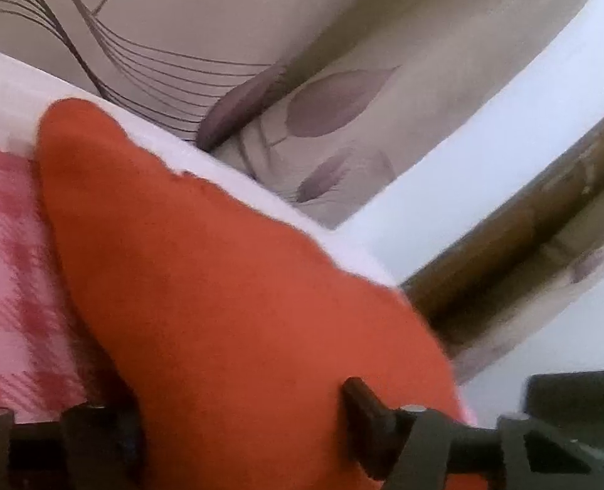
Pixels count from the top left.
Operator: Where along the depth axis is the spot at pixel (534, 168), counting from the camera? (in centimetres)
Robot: I'd estimate 77.9 cm.
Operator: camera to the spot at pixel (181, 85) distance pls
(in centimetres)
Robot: Maybe 29.9 cm.
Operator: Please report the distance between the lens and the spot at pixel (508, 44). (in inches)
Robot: It's about 15.8 in away.
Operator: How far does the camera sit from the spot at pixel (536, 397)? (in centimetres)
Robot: The spot at pixel (536, 397) sits about 26.0 cm away.
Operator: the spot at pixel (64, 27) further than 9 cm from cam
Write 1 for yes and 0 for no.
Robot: 1
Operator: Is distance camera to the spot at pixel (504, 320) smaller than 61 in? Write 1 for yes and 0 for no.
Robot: 1
